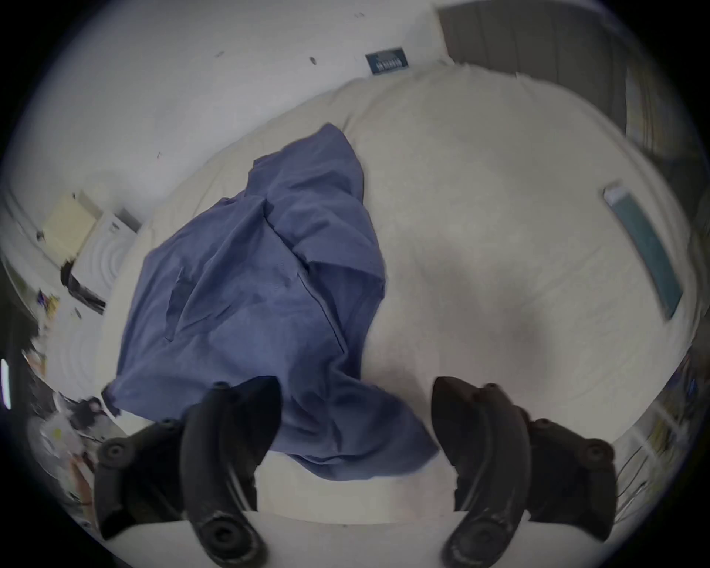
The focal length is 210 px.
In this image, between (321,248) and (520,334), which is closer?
(520,334)

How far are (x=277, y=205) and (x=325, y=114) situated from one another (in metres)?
0.38

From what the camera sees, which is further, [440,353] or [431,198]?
[431,198]

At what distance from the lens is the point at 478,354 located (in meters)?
0.12

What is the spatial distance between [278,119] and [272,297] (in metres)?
0.81

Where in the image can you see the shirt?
(346,441)

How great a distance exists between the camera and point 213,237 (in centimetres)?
27.2

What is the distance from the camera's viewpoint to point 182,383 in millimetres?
175

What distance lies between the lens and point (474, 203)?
0.541 ft

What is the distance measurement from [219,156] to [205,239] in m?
0.67

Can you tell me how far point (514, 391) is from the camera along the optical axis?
98mm

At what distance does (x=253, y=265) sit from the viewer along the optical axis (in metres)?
0.21

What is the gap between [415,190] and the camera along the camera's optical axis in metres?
0.19

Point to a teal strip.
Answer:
[646,250]

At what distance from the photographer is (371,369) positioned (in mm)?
135

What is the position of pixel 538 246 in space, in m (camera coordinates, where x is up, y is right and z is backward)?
(0.032, 0.154, -0.129)

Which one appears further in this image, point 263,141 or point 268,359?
point 263,141

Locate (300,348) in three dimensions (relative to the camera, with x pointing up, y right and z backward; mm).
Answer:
(-49, -42, -153)

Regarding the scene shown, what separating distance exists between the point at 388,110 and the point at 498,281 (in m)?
0.36
